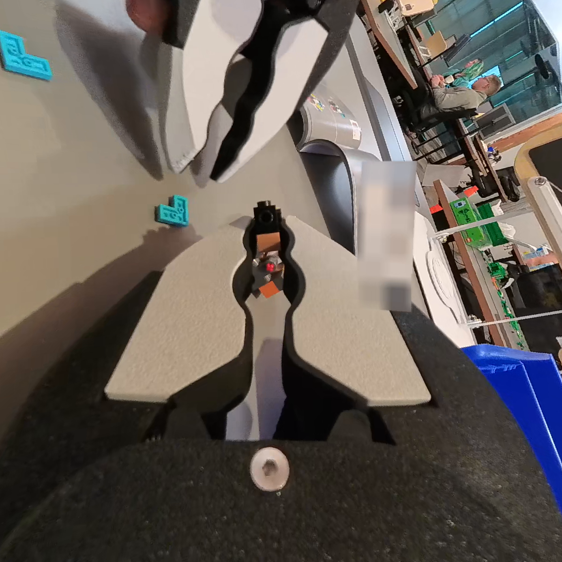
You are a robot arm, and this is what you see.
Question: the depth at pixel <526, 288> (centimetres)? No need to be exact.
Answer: approx. 300 centimetres

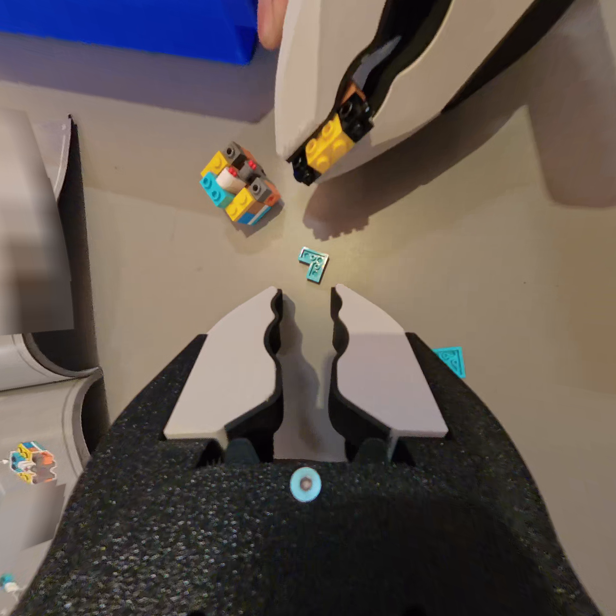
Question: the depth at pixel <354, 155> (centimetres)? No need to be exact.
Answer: approx. 10 centimetres

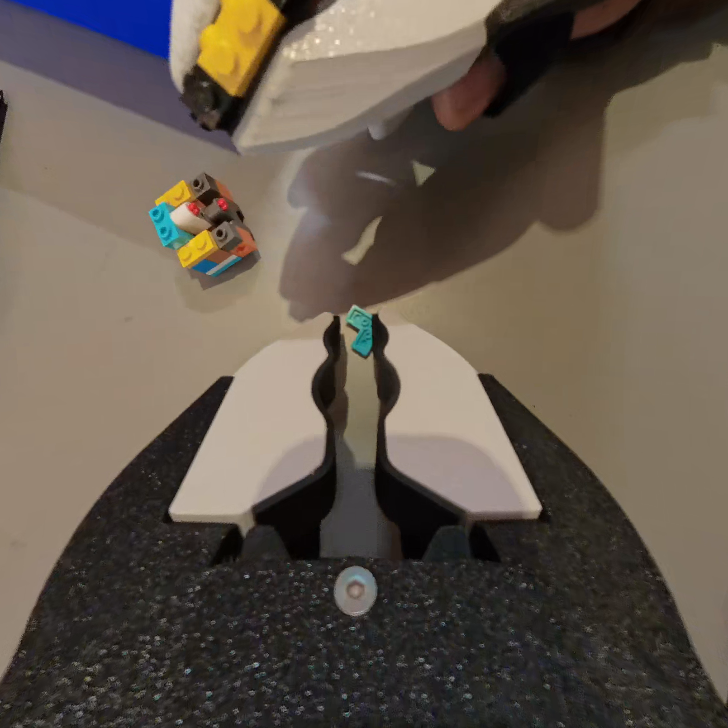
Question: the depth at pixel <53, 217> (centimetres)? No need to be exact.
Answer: approx. 16 centimetres

